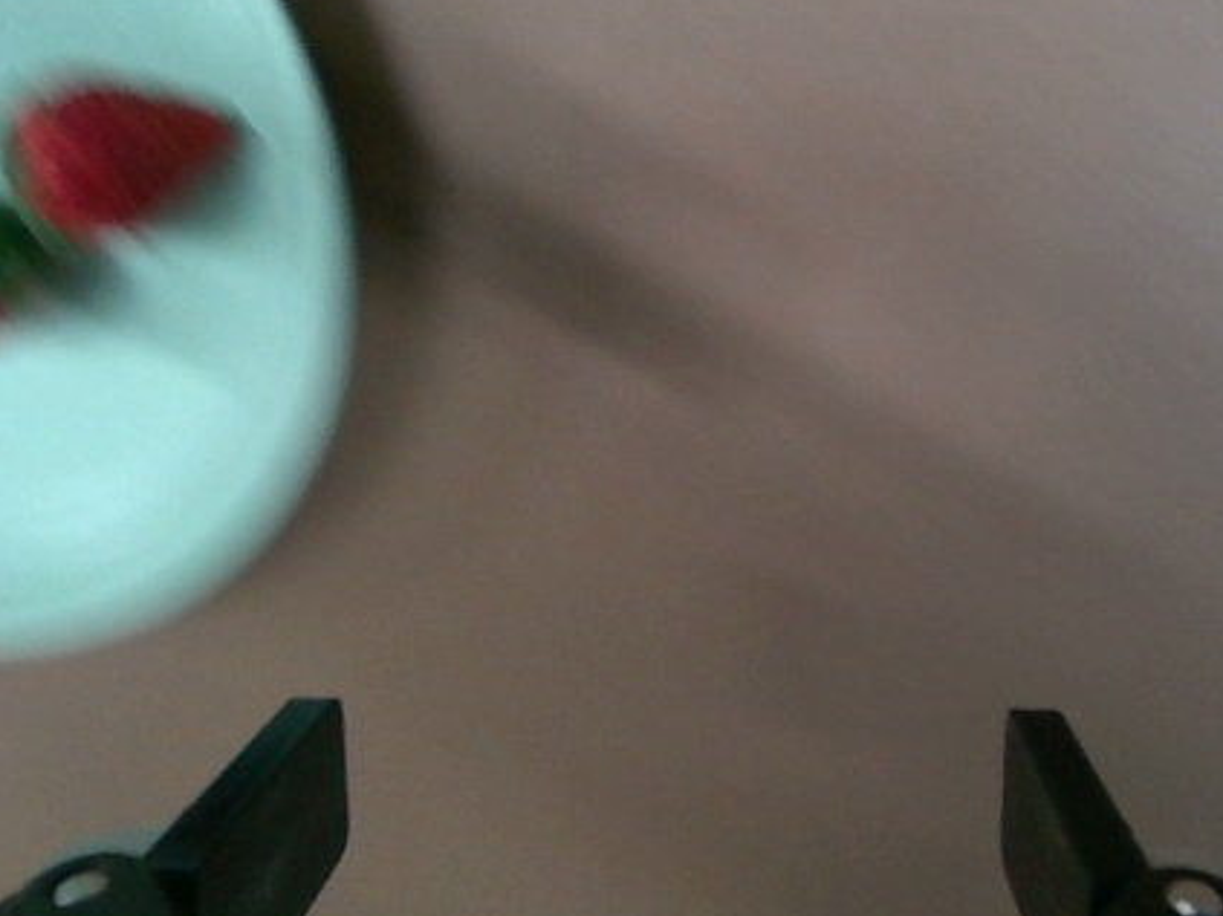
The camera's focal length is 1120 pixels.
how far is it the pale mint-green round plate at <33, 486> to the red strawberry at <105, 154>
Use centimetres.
9.5
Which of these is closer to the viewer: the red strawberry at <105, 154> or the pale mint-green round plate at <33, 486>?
red strawberry
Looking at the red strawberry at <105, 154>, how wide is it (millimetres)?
33
